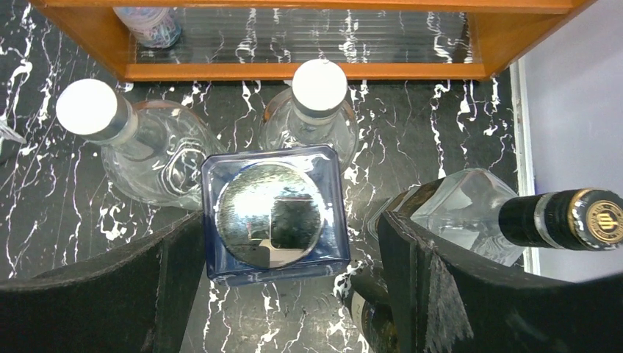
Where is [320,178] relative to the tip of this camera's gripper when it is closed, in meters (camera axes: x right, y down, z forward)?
(0.011, -0.018, -0.017)

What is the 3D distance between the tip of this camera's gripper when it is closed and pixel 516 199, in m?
0.129

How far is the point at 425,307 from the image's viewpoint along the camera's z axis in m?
0.093

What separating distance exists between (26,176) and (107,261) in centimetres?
42.4

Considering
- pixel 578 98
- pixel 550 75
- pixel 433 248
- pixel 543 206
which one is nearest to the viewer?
pixel 433 248

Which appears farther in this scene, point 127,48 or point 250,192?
point 127,48

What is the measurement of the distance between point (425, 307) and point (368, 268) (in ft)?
1.052

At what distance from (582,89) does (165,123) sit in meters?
0.481

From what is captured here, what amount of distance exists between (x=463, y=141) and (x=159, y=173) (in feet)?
1.251

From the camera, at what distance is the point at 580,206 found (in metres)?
0.139

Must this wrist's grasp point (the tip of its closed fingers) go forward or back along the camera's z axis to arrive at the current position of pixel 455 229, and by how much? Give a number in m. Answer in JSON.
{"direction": "forward", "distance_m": 0.067}

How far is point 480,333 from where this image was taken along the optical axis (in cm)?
6.4

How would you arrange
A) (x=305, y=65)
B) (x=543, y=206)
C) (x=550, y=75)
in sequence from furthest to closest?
(x=550, y=75), (x=305, y=65), (x=543, y=206)

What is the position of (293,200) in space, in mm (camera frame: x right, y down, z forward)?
(-7, 8, 119)

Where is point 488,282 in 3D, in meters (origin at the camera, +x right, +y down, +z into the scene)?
(0.035, 0.020, 0.063)

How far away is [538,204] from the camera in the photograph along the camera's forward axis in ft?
0.518

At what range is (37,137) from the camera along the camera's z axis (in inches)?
15.59

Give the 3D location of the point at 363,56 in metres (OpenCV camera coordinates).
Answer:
(0.072, -0.172, 0.446)

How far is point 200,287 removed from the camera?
384 mm

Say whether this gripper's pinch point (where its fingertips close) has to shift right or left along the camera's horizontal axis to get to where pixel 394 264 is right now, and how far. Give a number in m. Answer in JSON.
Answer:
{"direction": "right", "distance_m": 0.040}

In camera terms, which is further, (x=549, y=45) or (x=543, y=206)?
(x=549, y=45)

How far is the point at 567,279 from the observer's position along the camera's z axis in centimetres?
40.8

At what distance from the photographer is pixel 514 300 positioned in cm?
5.3

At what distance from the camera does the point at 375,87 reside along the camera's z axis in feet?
1.447

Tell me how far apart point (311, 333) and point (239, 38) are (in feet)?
1.300

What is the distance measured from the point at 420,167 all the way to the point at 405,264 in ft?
1.118

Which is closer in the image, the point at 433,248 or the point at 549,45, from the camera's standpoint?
the point at 433,248
